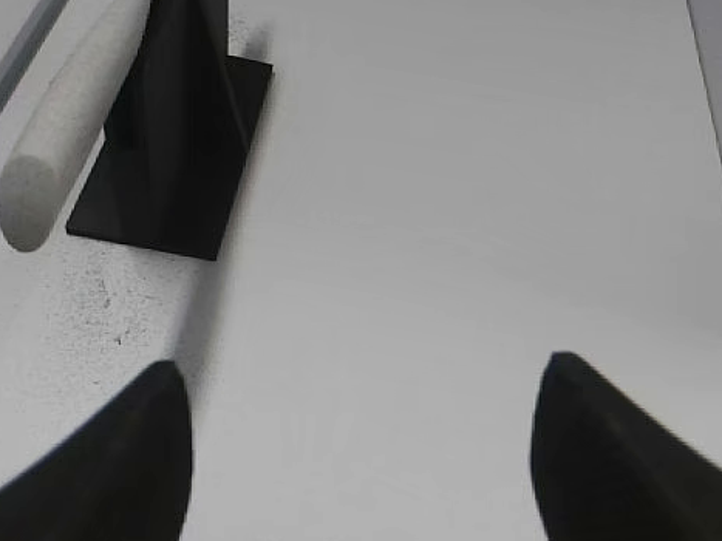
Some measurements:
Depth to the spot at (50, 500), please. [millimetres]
80 mm
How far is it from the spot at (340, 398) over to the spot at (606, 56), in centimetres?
33.4 cm
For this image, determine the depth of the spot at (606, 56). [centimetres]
54.1 cm
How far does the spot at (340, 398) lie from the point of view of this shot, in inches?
14.4 in
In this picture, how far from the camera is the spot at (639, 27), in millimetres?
565 mm
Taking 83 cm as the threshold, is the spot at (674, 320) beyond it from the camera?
no
